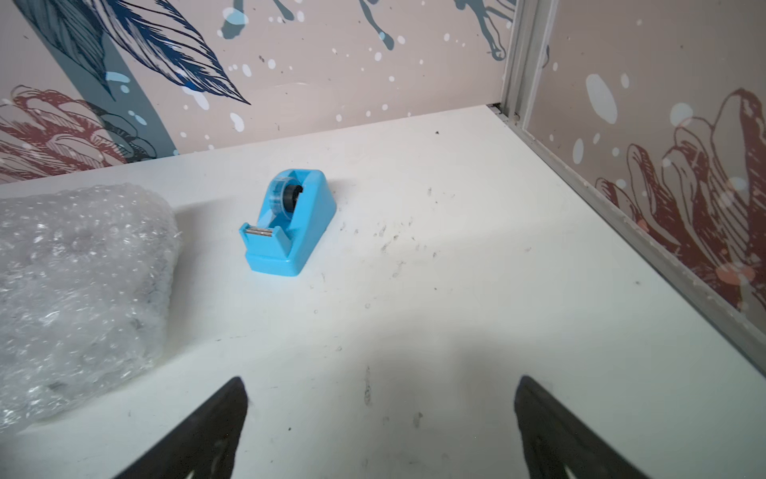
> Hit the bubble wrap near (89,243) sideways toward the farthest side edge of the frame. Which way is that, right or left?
right
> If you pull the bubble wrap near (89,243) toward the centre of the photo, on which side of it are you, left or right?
right
